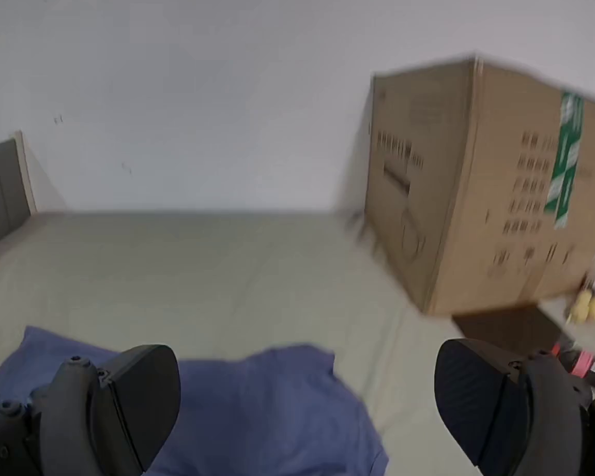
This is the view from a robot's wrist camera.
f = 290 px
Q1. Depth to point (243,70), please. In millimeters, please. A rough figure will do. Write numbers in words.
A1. Eight hundred seventy-seven millimetres.

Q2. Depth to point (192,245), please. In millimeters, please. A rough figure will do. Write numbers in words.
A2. Eight hundred twenty-seven millimetres.

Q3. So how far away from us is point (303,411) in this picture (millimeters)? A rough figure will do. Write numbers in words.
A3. Three hundred eighty-five millimetres.

